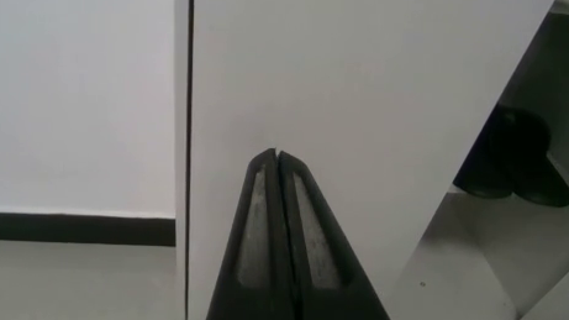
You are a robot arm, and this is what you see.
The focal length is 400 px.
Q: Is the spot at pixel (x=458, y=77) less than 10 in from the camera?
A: no
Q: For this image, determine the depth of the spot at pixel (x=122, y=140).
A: around 27.5 in
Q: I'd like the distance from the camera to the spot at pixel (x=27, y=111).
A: around 25.4 in
